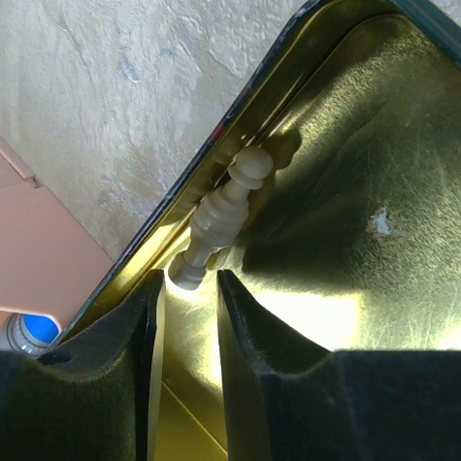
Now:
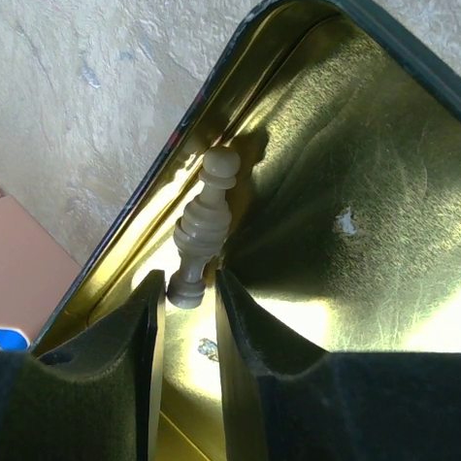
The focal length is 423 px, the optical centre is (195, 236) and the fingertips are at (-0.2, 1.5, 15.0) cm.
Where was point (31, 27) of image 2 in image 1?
[74, 23]
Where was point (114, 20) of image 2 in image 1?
[155, 17]
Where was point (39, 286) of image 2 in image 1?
[71, 276]
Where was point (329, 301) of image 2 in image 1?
[360, 301]
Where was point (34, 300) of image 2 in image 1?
[66, 289]
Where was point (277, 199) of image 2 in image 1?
[312, 196]
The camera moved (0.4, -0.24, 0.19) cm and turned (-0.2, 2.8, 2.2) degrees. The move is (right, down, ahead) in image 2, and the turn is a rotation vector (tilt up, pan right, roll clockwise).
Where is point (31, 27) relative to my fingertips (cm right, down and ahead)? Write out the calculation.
Match in image 1: (74, 23)
Lens distortion: small
Without the rotation = (74, 23) rotated by (0.2, -2.8, -2.2) degrees = (43, 23)
Parallax in x = 43 − 31 = 12 px
Pixels from centre = 43 − 195 = -152 px
Depth = (focal length × move right − pixels from centre × move ahead) / parallax = (423 × 0.4 − (-152) × 0.19) / 12 = (169.2 − (-28.88)) / 12 = 198.08 / 12 = 16.5 cm
Right of the camera = (x − centre x) × depth / focal length = (31 − 195) × 16.5 / 423 = -6.4 cm
Down from the camera = (y − centre y) × depth / focal length = (27 − 236) × 16.5 / 423 = -8.2 cm
From the fingertips = (right, down, depth) − fingertips = (-6.4, -8.2, 16.5) − (-0.2, 1.5, 15.0) = (-6.2, -9.7, 1.5) cm
Would the fingertips close on that exact spot? no
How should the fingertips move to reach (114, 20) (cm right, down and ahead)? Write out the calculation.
Match in image 1: (155, 17)
Lens distortion: small, but the parallax is too slight for a reliable depth
Depth ≈ 14.0 cm
Right of the camera = (x − centre x) × depth / focal length = (114 − 195) × 14.0 / 423 = -2.7 cm
Down from the camera = (y − centre y) × depth / focal length = (20 − 236) × 14.0 / 423 = -7.1 cm
From the fingertips = (right, down, depth) − fingertips = (-2.7, -7.1, 14.0) − (-0.2, 1.5, 15.0) = (-2.5, -8.6, -1.0) cm
Would the fingertips close on that exact spot? no
